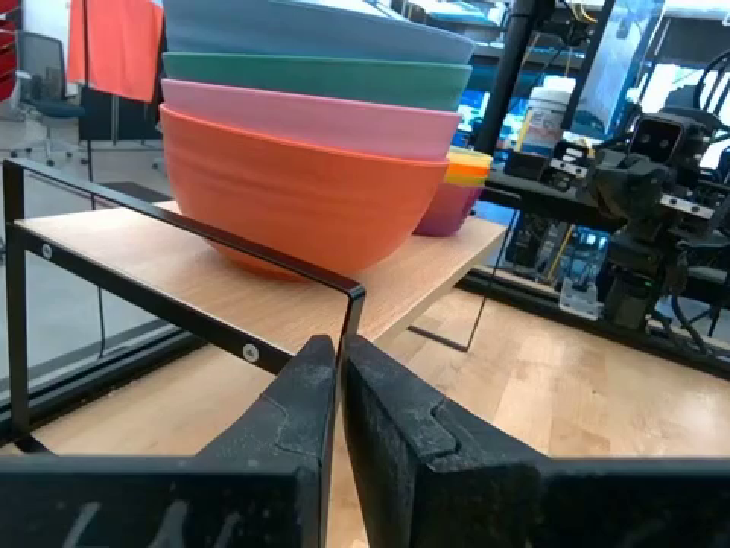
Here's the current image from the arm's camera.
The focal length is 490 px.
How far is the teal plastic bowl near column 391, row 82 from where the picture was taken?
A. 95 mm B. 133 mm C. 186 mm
C
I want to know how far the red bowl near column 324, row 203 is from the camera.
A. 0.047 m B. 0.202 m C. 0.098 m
B
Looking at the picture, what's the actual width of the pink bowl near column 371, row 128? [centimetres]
1.6 cm
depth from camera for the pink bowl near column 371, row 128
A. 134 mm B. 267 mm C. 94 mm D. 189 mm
D
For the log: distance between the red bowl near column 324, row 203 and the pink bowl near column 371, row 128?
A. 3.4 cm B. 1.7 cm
A
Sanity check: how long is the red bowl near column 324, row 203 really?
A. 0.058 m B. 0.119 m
B
